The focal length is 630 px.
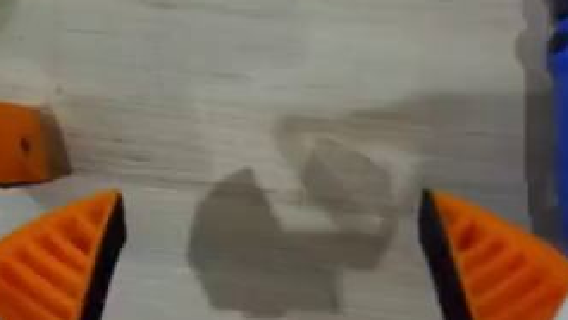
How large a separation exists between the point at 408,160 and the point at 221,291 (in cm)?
11.5

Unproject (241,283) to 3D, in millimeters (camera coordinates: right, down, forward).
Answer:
(-22, 63, 318)

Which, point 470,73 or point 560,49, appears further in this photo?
point 470,73

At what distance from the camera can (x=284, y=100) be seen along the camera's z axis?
0.314 m

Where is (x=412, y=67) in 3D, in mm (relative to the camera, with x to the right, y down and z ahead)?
(62, -45, 308)

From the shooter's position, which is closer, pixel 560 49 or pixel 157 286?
pixel 560 49

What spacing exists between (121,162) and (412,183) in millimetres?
148

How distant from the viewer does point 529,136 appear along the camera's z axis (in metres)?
0.303

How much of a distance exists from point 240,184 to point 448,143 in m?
0.104

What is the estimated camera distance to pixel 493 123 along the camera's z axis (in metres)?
0.304

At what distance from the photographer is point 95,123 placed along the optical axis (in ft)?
1.065

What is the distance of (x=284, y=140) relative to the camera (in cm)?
31.5

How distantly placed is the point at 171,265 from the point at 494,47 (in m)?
0.193

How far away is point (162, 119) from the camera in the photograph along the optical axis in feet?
1.053

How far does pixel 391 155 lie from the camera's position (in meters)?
0.309

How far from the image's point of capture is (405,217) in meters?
0.309

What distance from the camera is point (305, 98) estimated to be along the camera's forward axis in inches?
12.34

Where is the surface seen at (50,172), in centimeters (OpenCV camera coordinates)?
(-12.2, 0.7, 32.5)

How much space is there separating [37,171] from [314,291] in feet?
0.492

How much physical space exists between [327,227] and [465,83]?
0.096 meters
